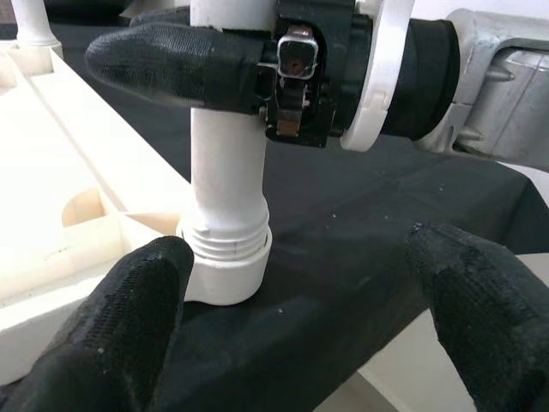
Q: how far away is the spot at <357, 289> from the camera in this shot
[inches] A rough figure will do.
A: 10 inches
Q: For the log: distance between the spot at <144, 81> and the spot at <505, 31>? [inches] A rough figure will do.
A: 5 inches
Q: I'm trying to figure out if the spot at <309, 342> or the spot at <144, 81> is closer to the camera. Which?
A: The spot at <144, 81>
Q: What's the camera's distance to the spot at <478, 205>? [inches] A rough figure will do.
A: 15 inches
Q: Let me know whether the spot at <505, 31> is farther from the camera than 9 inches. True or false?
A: False
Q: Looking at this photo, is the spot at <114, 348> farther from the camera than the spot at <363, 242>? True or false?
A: False
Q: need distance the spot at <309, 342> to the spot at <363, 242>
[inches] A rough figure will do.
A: 4 inches
